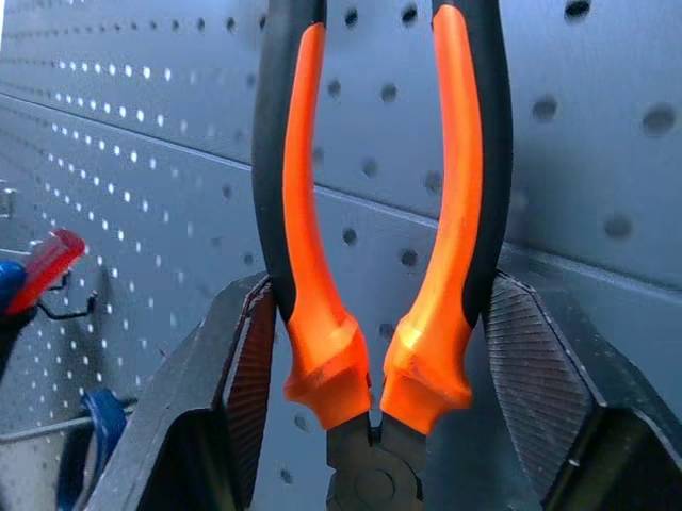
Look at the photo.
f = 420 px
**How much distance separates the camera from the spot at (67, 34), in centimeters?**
29.3

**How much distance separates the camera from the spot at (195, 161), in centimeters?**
20.0

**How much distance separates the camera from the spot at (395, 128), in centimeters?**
13.5

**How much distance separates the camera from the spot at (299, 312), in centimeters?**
8.4

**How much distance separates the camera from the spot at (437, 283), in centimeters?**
8.2

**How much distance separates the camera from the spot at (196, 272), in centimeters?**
19.9

